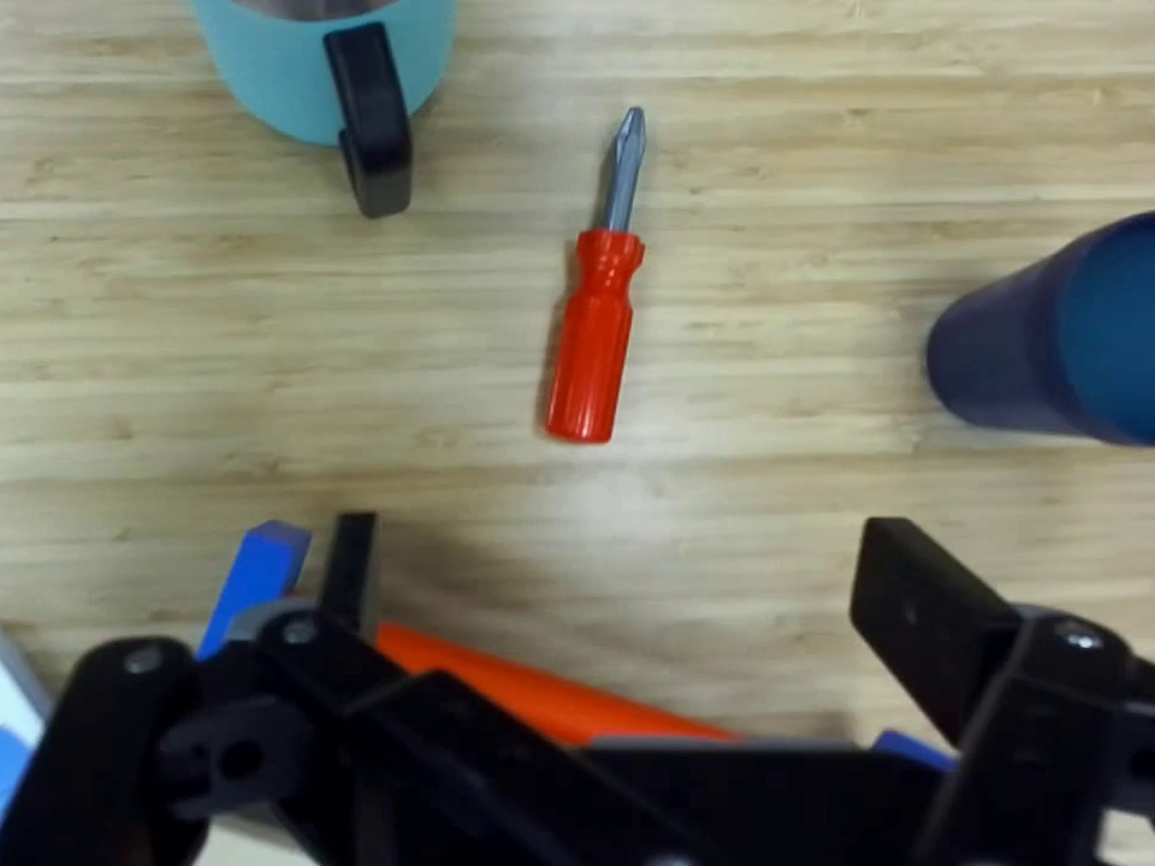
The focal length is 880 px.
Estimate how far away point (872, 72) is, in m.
0.350
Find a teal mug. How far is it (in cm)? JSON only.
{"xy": [291, 72], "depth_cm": 26.4}
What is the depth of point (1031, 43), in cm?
35.4
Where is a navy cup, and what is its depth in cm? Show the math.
Position in the image: (1071, 331)
Endpoints: (1076, 239), (1076, 436)
Span in pixels = 436 - 239 = 197 px
Real span: about 6.2 cm
Depth = focal length * real span / span in pixels = 880 * 6.2 / 197 = 27.7 cm
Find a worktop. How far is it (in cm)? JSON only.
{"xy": [112, 398], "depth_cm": 32.3}
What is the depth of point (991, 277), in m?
0.351
